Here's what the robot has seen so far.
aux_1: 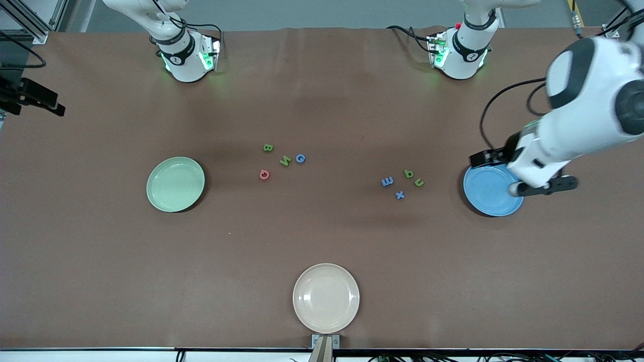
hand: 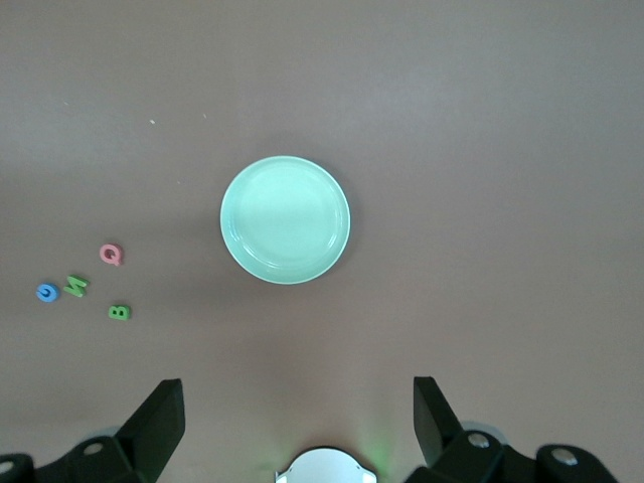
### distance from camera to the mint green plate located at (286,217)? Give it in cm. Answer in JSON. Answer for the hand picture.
{"value_cm": 61.3}

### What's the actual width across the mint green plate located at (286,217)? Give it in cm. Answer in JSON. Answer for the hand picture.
{"value_cm": 19.9}

